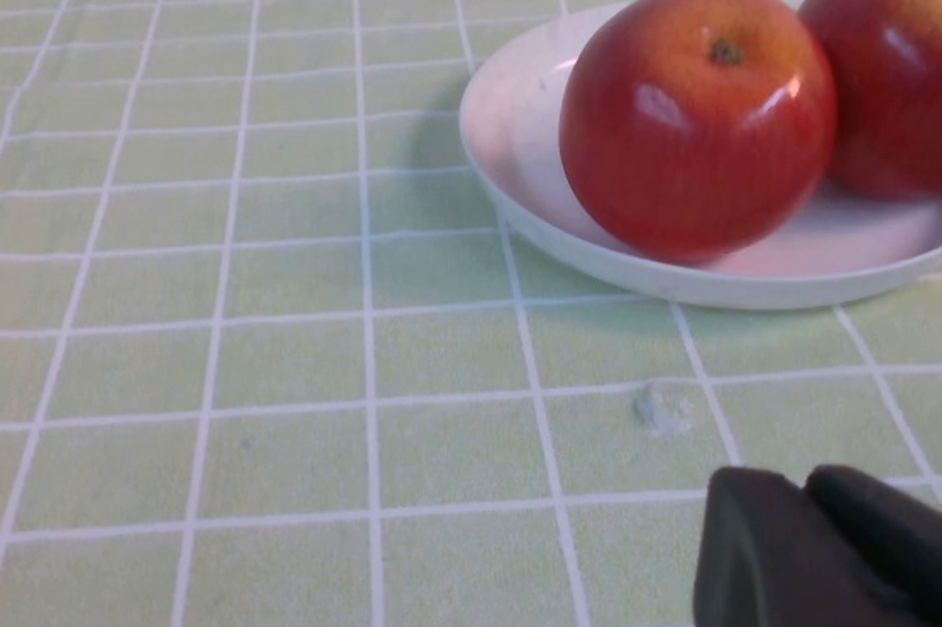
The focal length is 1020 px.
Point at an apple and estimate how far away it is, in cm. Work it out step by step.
Location: (699, 112)
Edge pixels: (623, 9), (771, 231)
Size in pixels = sqrt((771 - 623)^2 + (231 - 9)^2) = 267 px
True size: about 7.8 cm
Depth = focal length * true size / size in pixels = 1020 * 7.8 / 267 = 29.8 cm
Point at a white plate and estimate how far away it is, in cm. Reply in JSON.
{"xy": [849, 247], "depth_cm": 33.2}
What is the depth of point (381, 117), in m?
0.414
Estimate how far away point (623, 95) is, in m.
0.289
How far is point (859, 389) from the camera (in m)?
0.290
